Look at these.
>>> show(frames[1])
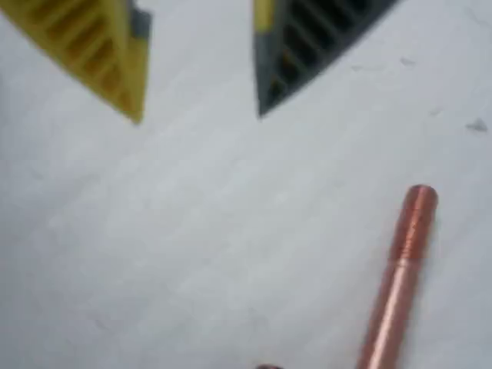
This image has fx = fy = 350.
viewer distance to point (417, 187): 204 millimetres.
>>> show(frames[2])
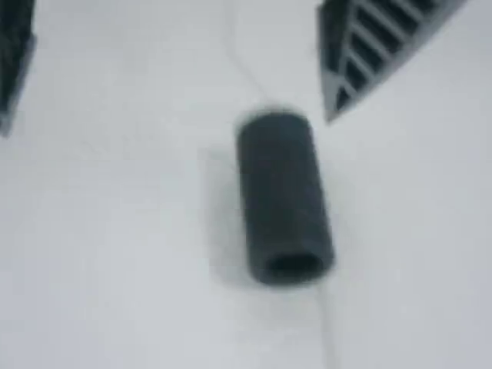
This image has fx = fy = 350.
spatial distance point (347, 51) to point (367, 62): 5 millimetres.
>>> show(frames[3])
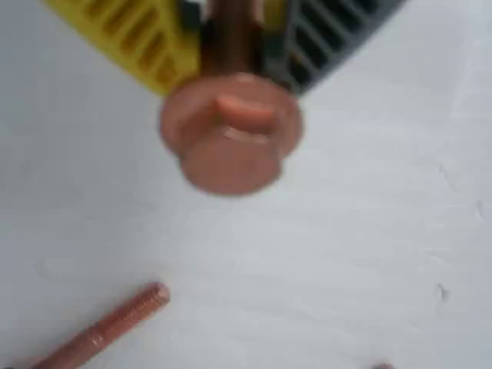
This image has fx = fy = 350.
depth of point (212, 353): 225 millimetres.
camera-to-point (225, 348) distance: 225 millimetres.
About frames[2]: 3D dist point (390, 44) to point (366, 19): 7 millimetres.
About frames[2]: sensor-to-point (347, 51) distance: 76 millimetres.
